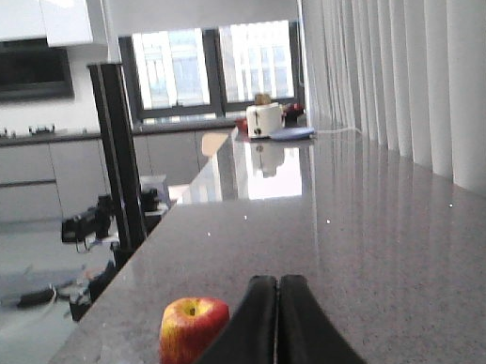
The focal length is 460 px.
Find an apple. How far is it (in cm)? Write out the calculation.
Location: (192, 323)
Opposite edges: (159, 356), (212, 298)
Span in the image = √((212 - 159)² + (356 - 298)²) = 79 px
Actual span ≈ 7.0 cm
Distance from the camera = focal length · actual span / span in the image = 460 · 7.0 / 79 = 40.8 cm
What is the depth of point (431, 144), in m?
1.245
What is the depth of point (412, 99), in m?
1.345
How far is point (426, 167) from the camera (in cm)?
130.1
